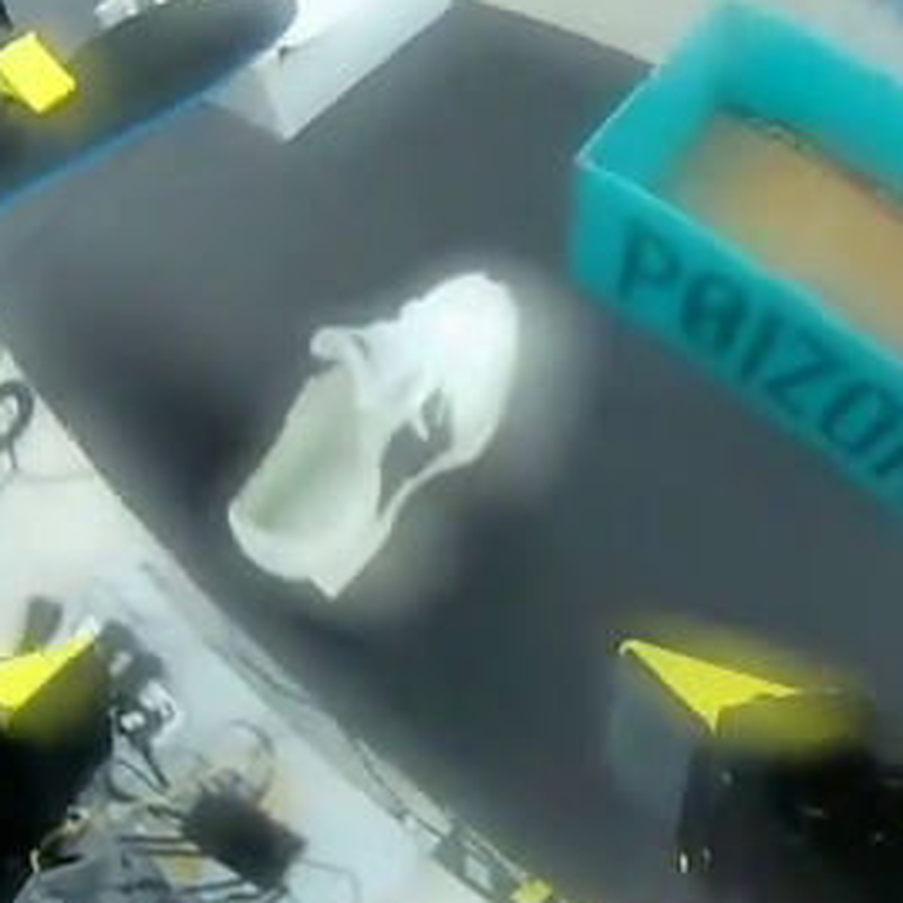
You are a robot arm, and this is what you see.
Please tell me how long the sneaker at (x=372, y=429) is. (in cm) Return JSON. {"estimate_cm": 27.0}
